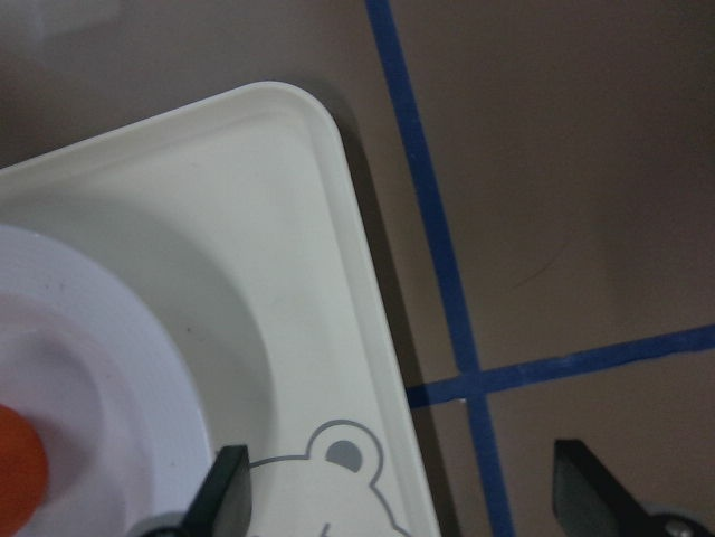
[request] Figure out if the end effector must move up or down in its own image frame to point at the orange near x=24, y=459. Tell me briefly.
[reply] Down, in the camera frame.
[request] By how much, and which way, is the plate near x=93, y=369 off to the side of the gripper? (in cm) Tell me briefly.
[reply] Approximately 14.2cm to the left.
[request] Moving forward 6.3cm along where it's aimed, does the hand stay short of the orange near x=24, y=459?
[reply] yes
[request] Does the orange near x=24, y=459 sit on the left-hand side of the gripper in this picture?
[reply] yes
